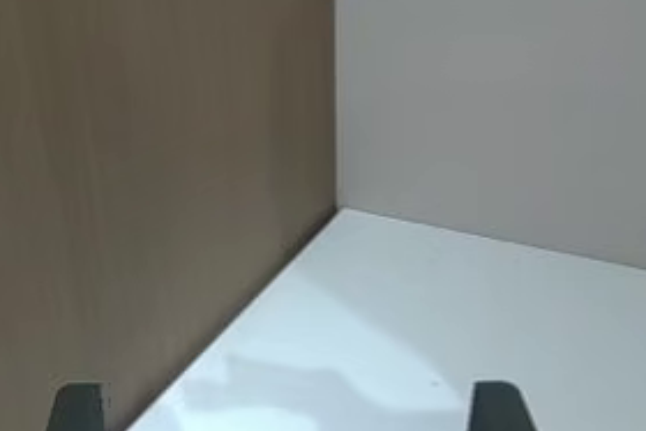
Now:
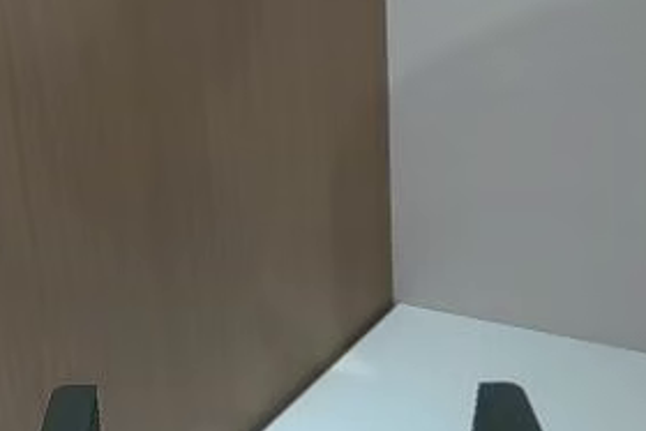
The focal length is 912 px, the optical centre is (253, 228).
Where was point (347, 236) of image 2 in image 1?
[287, 133]
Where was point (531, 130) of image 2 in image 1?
[501, 8]
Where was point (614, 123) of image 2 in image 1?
[598, 0]
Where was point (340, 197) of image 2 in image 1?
[279, 87]
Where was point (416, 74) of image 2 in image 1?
out of view
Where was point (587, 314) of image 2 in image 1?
[554, 218]
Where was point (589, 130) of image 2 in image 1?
[568, 8]
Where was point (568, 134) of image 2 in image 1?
[544, 13]
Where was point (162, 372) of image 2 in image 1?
[70, 308]
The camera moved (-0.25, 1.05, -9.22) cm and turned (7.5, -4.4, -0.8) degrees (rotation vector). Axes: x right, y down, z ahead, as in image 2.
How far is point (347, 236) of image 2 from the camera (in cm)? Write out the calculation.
Same point in image 1: (287, 133)
Lens distortion: small
Without the rotation = (287, 133) rotated by (-7.5, 4.4, 0.8) degrees = (358, 254)
Parallax in y = 254 − 236 = 18 px
Pixels from centre = 254 − 228 = 26 px
Depth = (focal length × move down − pixels from centre × move ahead) / parallax = (912 × 1.05 − 26 × (-9.22)) / 18 = (957.6 − (-239.72)) / 18 = 1197.32 / 18 = 66.5 cm
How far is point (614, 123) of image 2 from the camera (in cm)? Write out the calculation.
Same point in image 1: (598, 0)
Lens distortion: small
Without the rotation = (598, 0) rotated by (-7.5, 4.4, 0.8) degrees = (674, 124)
Parallax in x = 674 − 614 = 60 px
Pixels from centre = 674 − 253 = 421 px
Depth = (focal length × move right − pixels from centre × move ahead) / parallax = (912 × (-0.25) − 421 × (-9.22)) / 60 = (-228 − (-3881.62)) / 60 = 3653.62 / 60 = 60.9 cm
